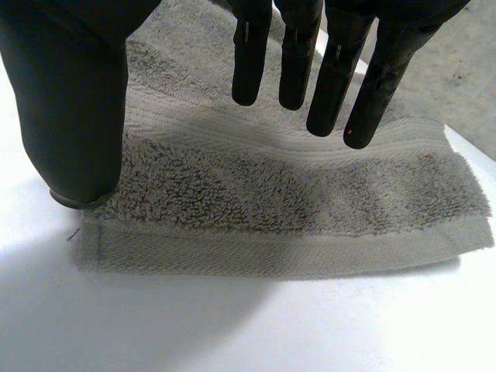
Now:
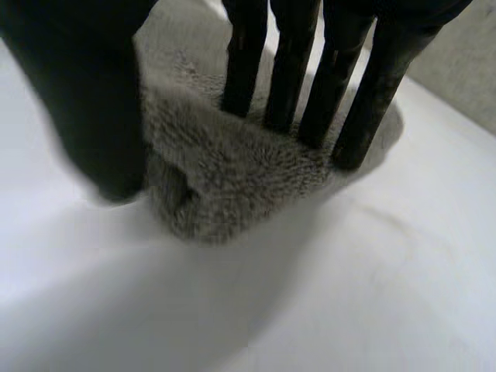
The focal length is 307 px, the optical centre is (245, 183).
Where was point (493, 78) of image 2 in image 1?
[443, 69]
